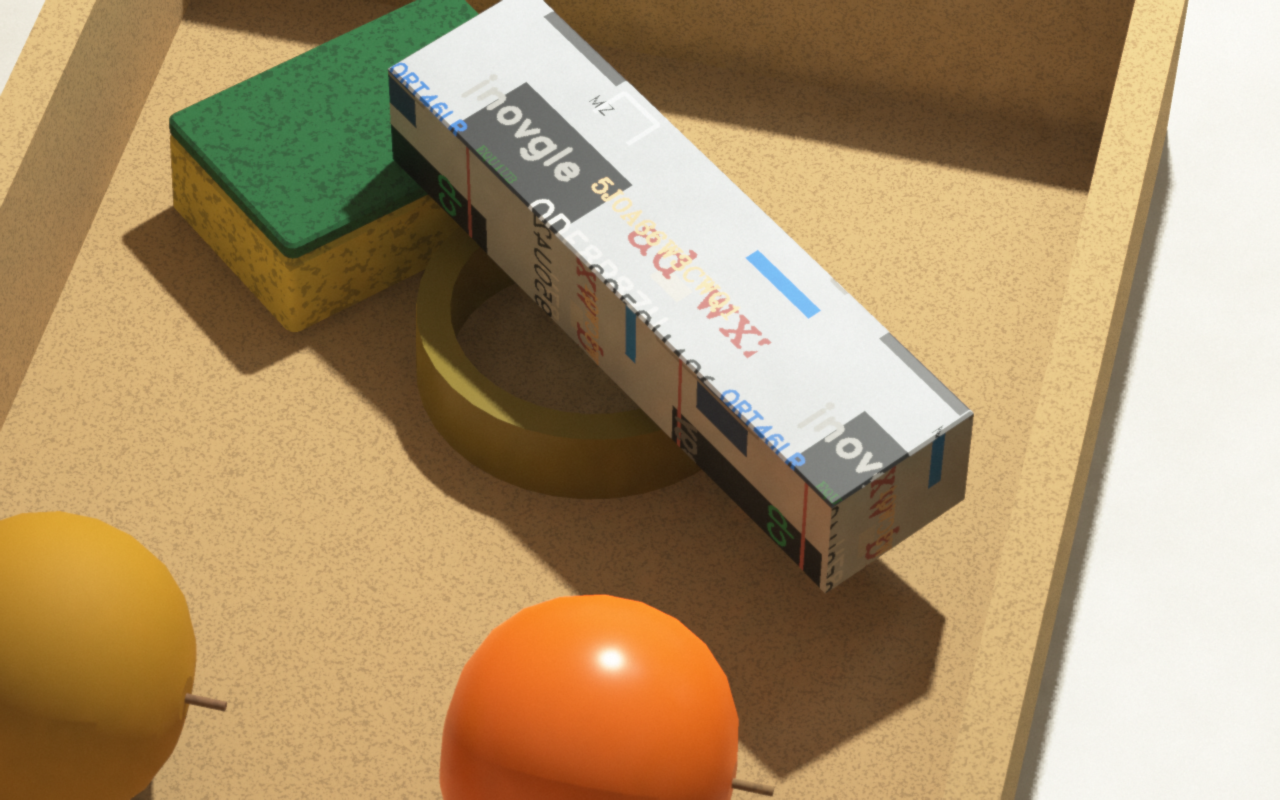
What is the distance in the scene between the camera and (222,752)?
1205 mm

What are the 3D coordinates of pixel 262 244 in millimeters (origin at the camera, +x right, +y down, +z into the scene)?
(-103, -42, 1289)

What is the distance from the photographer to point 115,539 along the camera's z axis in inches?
45.68

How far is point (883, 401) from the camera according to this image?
1.203 m

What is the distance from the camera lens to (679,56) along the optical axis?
138.1 centimetres

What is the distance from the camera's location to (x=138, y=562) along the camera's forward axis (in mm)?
1158

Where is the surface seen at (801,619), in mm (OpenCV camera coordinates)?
(42, 58, 1242)

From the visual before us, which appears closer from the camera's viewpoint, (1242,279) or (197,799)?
(197,799)

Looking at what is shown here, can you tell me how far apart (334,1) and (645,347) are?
217 mm

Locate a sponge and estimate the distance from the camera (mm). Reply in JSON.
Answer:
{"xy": [313, 172], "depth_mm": 1295}

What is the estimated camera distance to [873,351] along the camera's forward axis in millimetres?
1212

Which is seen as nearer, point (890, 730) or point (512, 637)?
point (512, 637)

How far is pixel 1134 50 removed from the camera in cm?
128.7

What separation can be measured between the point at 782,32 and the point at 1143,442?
6.63 inches

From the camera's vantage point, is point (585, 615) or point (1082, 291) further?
point (1082, 291)

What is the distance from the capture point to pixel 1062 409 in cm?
119.8

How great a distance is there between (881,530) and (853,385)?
0.126ft

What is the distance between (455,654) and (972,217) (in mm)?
217
